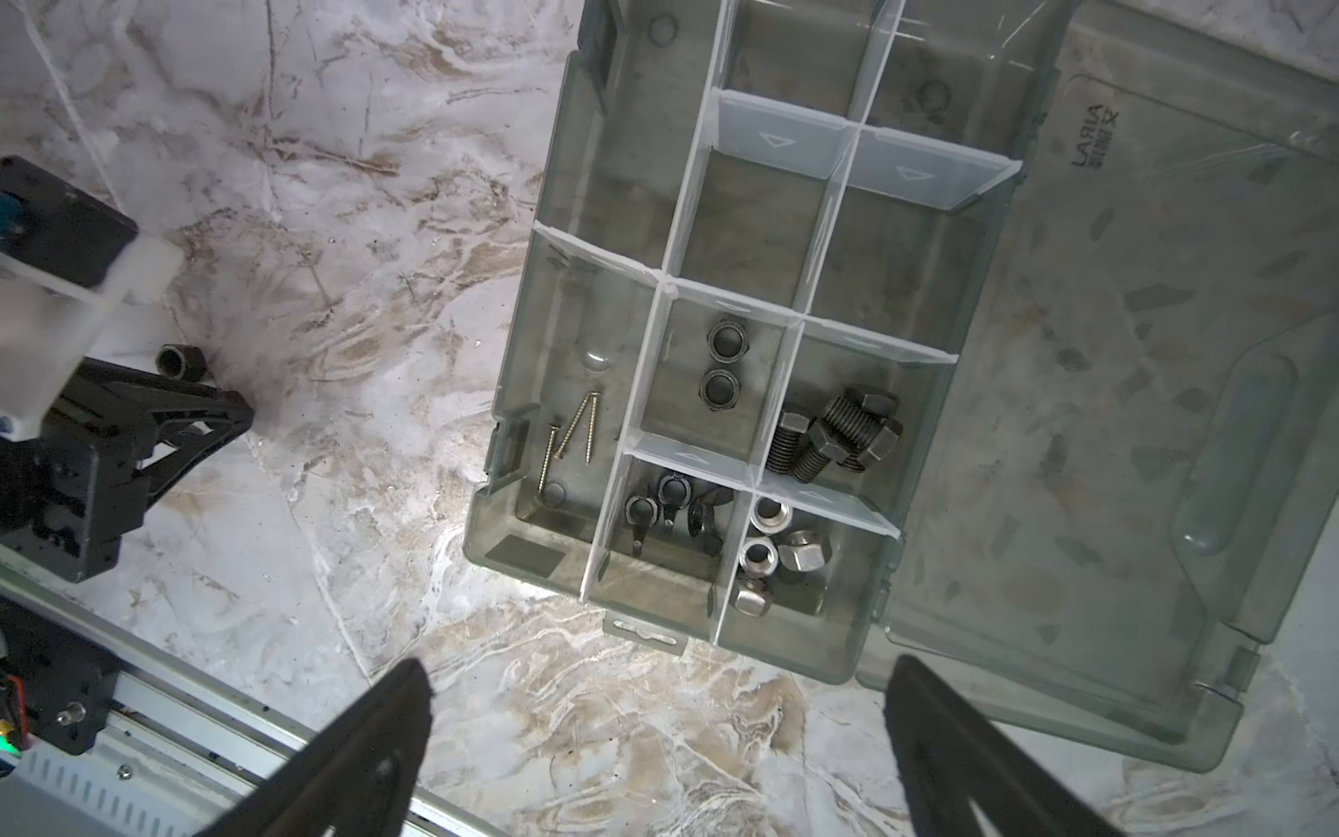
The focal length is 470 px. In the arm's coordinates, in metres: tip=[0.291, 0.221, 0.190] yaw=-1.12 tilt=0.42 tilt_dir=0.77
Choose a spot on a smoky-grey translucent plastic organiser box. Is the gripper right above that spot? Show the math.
Smoky-grey translucent plastic organiser box: at (1001, 210)
Where the gripper would land: (697, 492)
Gap right in the picture ≈ 0.129 m
Gap up in the picture ≈ 0.124 m
Picture right, in the arm's axes = (cos(yaw), sin(yaw)) = (cos(-1.12), sin(-1.12)) = (0.436, -0.900)
Picture up, in the arm's axes = (-sin(yaw), cos(yaw)) = (0.900, 0.436)
Move = gap right · picture right + gap up · picture up = 0.129 · (0.436, -0.900) + 0.124 · (0.900, 0.436) = (0.168, -0.062) m
Goal = tip + move = (0.291, 0.221) + (0.168, -0.062) = (0.459, 0.159) m
Length of the move = √(0.168² + (-0.062)²) = 0.179 m
Lined up (within 0.02 m)? 0.179 ≥ 0.02, so no
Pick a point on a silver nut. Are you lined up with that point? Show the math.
Silver nut: at (750, 591)
Where the gripper would land: (697, 492)
Gap right in the picture ≈ 0.029 m
Gap up in the picture ≈ -0.044 m
Picture right, in the arm's axes = (cos(yaw), sin(yaw)) = (cos(-1.12), sin(-1.12)) = (0.436, -0.900)
Picture up, in the arm's axes = (-sin(yaw), cos(yaw)) = (0.900, 0.436)
Move = gap right · picture right + gap up · picture up = 0.029 · (0.436, -0.900) + (-0.044) · (0.900, 0.436) = (-0.027, -0.045) m
Goal = tip + move = (0.291, 0.221) + (-0.027, -0.045) = (0.264, 0.176) m
Length of the move = √((-0.027)² + (-0.045)²) = 0.052 m
Lined up (within 0.02 m)? 0.052 ≥ 0.02, so no
